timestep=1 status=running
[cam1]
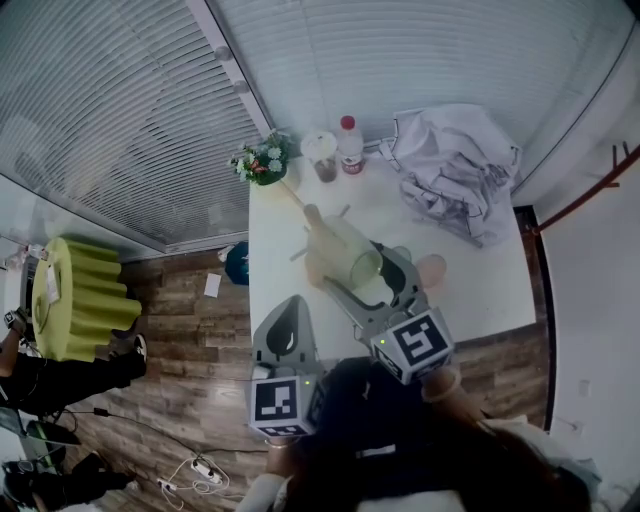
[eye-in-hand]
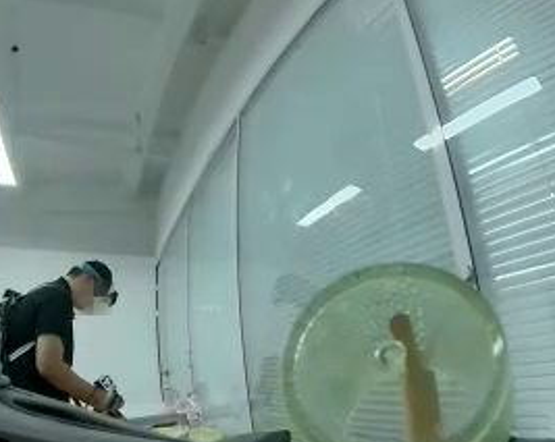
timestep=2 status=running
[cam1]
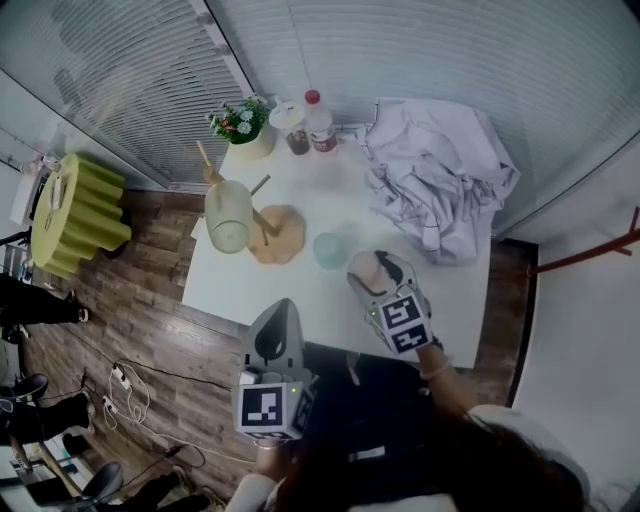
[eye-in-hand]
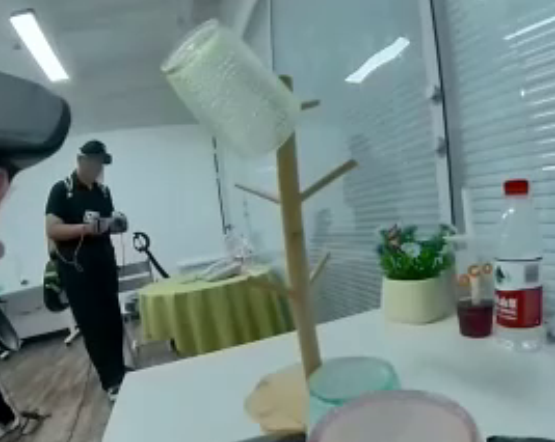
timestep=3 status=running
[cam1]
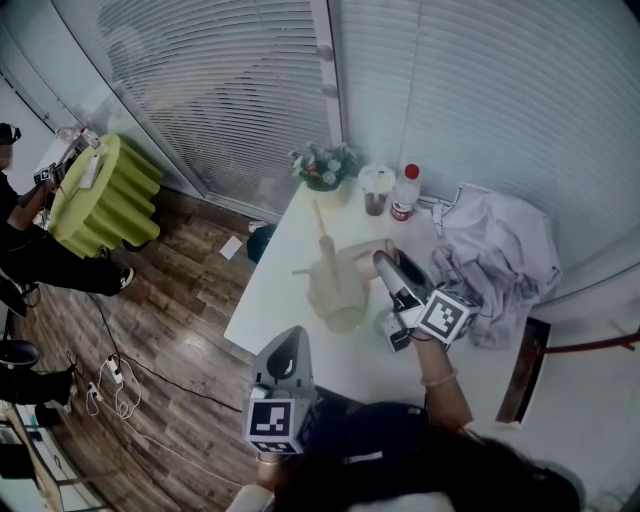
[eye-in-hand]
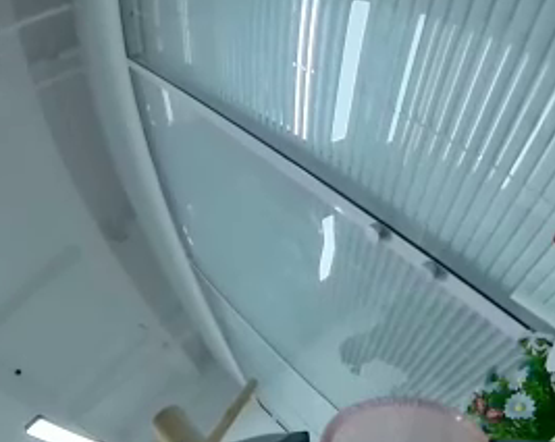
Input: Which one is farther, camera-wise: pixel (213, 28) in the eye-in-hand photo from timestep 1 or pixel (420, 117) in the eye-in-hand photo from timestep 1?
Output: pixel (213, 28) in the eye-in-hand photo from timestep 1
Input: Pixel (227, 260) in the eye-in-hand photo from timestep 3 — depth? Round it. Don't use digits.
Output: four feet
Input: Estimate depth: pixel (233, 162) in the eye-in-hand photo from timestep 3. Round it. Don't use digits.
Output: three feet
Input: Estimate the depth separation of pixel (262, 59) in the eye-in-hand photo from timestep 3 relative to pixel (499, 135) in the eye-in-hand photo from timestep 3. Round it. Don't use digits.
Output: one foot
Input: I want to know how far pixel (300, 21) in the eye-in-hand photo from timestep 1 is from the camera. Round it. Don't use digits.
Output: four feet
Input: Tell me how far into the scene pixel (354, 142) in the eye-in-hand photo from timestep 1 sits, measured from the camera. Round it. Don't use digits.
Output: three feet
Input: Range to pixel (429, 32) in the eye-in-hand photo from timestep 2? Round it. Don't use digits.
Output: two feet
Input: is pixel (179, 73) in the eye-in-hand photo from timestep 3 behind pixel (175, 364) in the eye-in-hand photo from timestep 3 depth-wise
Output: no
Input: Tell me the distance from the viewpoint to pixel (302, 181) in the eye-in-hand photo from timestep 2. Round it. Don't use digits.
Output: four feet
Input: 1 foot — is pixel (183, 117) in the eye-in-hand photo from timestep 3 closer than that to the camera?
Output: no
